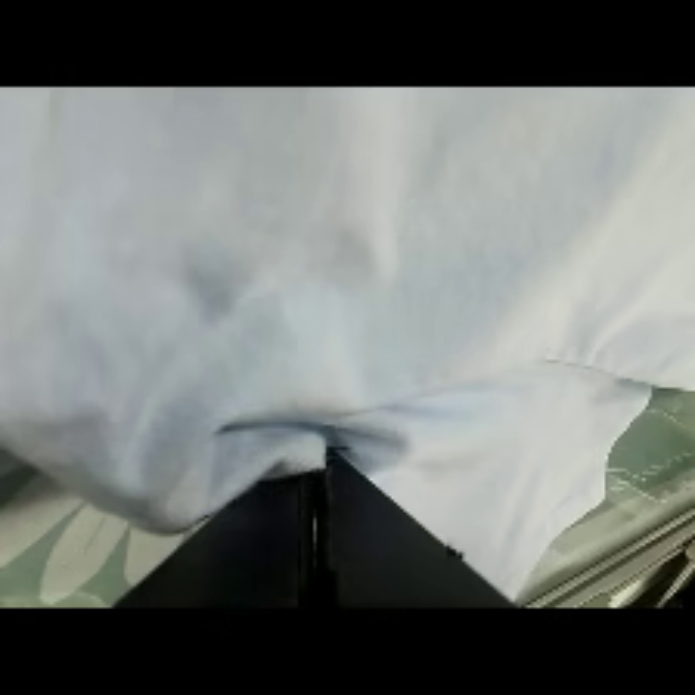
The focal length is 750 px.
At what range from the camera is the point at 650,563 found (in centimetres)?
49.2

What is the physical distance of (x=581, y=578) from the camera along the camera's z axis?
422mm
